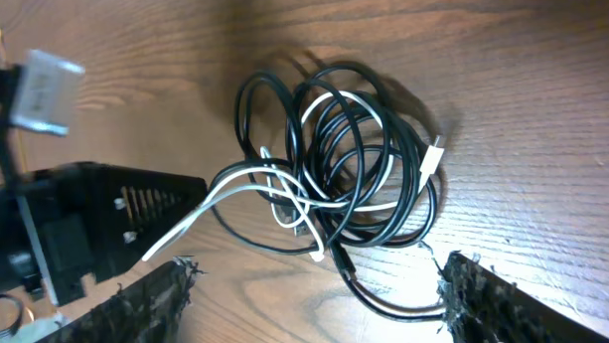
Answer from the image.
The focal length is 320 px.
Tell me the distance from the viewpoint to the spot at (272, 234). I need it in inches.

12

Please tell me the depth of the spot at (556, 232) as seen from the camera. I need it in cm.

18

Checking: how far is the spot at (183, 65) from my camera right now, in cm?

35

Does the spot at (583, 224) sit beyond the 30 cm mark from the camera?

no

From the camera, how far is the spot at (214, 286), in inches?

15

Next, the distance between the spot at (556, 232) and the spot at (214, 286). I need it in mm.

334

